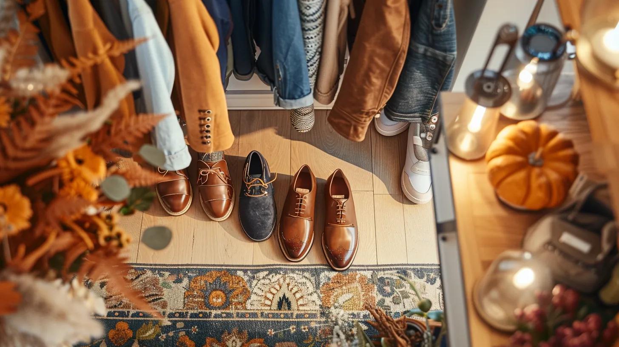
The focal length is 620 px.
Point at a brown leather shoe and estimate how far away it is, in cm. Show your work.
Pixel: (339, 223)
Edge pixels: (338, 169), (342, 270)
Size in the image = sqrt((342 - 338)^2 + (270 - 169)^2) = 101 px
True size ≈ 27.1 cm
Distance = focal length * true size / size in the image = 620 * 27.1 / 101 = 166.4 cm
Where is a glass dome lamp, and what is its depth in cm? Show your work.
Pixel: (481, 104)
Edge pixels: (461, 158), (511, 24)
Size in the image = sqrt((511 - 461)^2 + (158 - 24)^2) = 143 px
True size ≈ 23.6 cm
Distance = focal length * true size / size in the image = 620 * 23.6 / 143 = 102.3 cm
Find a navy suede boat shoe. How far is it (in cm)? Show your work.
Pixel: (257, 199)
Edge pixels: (256, 150), (259, 241)
Size in the image = sqrt((259 - 256)^2 + (241 - 150)^2) = 91 px
True size ≈ 24.3 cm
Distance = focal length * true size / size in the image = 620 * 24.3 / 91 = 165.6 cm
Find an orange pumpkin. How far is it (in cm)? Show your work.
Pixel: (532, 165)
Edge pixels: (490, 146), (571, 184)
Size in the image = sqrt((571 - 490)^2 + (184 - 146)^2) = 89 px
True size ≈ 14.2 cm
Distance = focal length * true size / size in the image = 620 * 14.2 / 89 = 98.9 cm
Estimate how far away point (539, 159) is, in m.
0.971
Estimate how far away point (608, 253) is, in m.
0.895
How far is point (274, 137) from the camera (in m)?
1.810
